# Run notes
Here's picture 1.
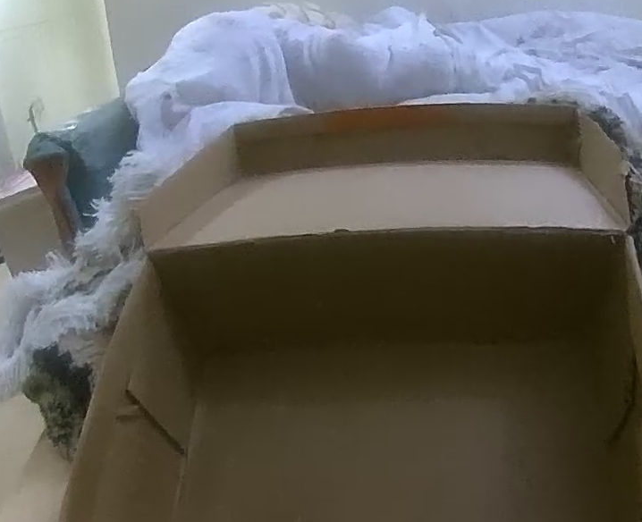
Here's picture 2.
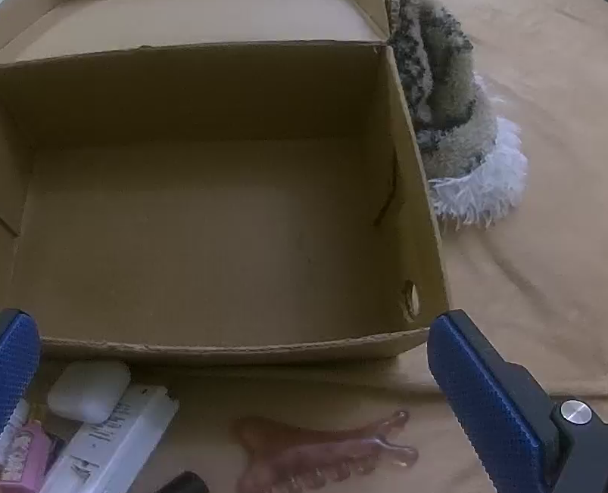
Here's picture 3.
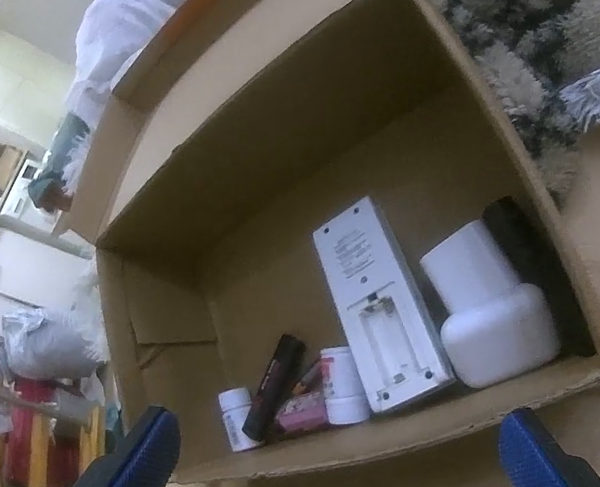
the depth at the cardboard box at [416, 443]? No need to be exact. around 135mm
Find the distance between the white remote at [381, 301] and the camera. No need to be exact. around 227mm
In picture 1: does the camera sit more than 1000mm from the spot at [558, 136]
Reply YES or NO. NO
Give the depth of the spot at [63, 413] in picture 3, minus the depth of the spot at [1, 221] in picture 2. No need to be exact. 1093mm
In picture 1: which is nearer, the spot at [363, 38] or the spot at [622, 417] the spot at [622, 417]
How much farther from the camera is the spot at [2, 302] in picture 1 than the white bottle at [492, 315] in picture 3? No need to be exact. 304mm
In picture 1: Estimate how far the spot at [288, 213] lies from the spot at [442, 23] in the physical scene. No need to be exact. around 1471mm
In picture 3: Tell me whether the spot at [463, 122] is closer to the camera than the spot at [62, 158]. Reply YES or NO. YES
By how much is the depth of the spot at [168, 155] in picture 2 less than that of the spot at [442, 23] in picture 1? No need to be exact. 1229mm
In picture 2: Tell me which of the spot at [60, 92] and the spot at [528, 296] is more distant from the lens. the spot at [528, 296]
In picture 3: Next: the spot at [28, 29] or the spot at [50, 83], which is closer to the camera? the spot at [28, 29]
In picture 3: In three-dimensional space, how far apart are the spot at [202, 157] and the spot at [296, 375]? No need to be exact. around 162mm
